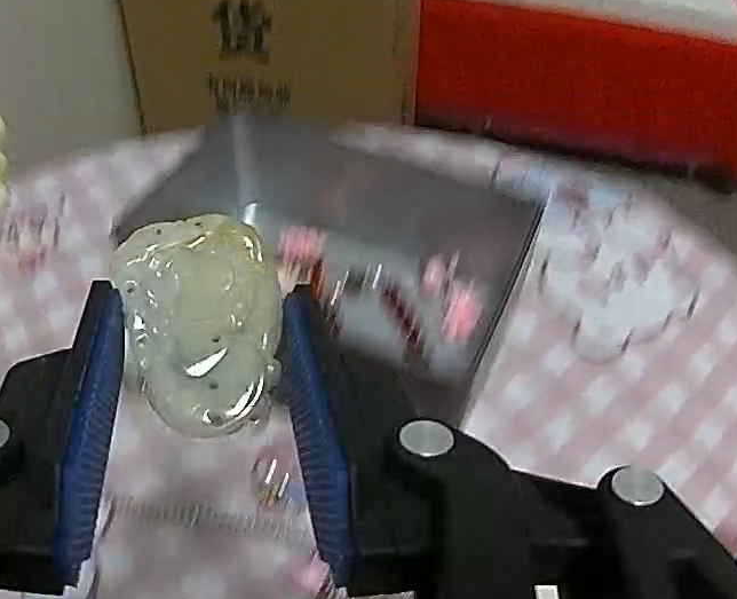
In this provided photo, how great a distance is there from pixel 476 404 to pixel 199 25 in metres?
0.922

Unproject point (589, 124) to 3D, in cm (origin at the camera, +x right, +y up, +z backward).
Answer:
(46.6, 33.1, -138.0)

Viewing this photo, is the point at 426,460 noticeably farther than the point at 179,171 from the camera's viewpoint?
No

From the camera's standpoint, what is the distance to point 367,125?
1.108 metres

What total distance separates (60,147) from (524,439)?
0.972m

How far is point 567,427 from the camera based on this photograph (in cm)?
28.2

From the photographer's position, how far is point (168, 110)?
1169mm

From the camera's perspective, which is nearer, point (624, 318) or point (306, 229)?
point (624, 318)

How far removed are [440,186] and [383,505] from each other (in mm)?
220

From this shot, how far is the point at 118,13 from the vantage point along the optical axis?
1055 mm

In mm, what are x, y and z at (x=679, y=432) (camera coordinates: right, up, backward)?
(133, -62, -278)

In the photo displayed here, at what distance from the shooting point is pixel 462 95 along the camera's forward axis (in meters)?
1.398

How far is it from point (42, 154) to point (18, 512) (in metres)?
1.054

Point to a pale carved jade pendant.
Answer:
(200, 321)

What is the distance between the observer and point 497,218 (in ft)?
0.943

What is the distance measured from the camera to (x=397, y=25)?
1027mm

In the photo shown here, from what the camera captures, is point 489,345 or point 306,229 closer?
point 489,345

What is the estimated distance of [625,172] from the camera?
1.476m
